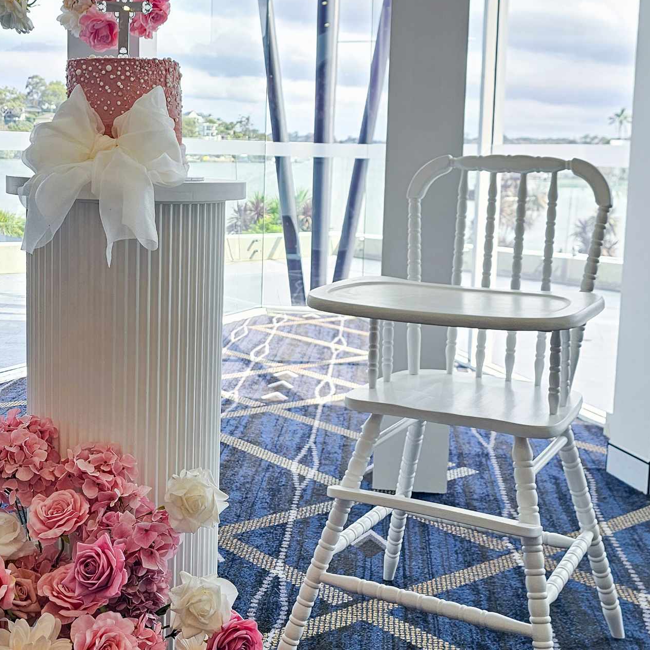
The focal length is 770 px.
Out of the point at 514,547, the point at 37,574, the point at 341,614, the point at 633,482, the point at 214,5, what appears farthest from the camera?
the point at 214,5

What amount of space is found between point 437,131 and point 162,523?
1.37m

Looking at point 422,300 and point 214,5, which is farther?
point 214,5

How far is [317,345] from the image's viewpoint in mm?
4273

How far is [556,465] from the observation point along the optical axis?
270cm

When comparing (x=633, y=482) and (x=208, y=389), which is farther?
(x=633, y=482)

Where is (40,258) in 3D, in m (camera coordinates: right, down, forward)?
(-0.53, -0.12, 1.42)

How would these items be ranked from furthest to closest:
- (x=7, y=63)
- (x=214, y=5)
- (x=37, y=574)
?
(x=214, y=5) > (x=7, y=63) > (x=37, y=574)

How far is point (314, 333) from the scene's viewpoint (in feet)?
14.9

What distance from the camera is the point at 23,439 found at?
1.37 meters

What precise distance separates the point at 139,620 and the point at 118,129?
84cm

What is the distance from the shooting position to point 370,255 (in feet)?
16.5

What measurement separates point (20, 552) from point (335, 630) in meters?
0.72

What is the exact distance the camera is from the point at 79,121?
4.31 ft

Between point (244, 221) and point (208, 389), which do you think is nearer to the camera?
point (208, 389)

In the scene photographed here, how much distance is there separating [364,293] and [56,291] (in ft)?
1.89

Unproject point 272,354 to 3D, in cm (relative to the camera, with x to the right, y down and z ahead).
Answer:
(-27, 15, 405)

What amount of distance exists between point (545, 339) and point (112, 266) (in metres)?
1.06

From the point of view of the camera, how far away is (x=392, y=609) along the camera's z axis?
1840mm

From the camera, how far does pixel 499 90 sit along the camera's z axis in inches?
149

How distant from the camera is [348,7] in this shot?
468 cm

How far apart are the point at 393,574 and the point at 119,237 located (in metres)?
1.12

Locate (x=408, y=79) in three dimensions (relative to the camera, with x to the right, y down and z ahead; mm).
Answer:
(238, -703, 2175)
